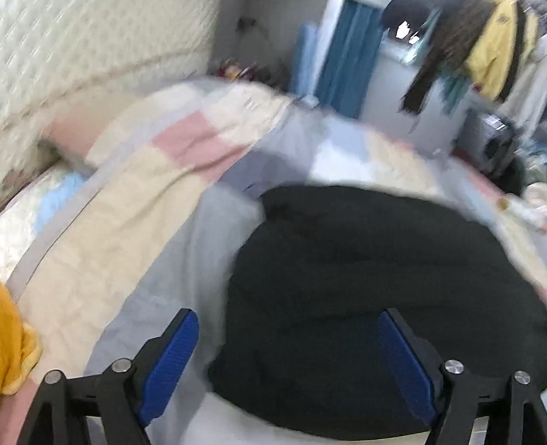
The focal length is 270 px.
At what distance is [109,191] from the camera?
1.230 feet

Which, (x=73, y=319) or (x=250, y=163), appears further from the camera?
(x=250, y=163)

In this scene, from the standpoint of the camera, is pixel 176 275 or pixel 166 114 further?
pixel 166 114

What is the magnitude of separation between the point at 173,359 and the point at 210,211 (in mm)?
341

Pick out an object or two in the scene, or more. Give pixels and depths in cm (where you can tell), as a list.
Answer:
- checked bedspread (124, 231): 34.2 cm
- quilted headboard (51, 84)
- black padded jacket (376, 291): 19.8 cm

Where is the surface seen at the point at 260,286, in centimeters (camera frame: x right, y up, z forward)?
(-1.1, -5.0, 20.8)

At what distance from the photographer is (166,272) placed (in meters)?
0.316

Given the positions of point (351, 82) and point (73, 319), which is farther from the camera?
point (351, 82)

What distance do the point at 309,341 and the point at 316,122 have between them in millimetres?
772

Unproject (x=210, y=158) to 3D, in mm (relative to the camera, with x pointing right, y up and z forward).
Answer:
(-131, 134, 538)

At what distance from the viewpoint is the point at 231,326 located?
0.591 ft

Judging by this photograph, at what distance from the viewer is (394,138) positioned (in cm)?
90.3

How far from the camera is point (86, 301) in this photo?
261 millimetres

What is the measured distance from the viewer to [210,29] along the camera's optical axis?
0.897 m

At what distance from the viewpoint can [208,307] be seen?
29.0 cm

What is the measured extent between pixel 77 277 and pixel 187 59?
0.909m

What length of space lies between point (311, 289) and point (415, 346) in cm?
13.0

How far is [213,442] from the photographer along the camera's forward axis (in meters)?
0.188
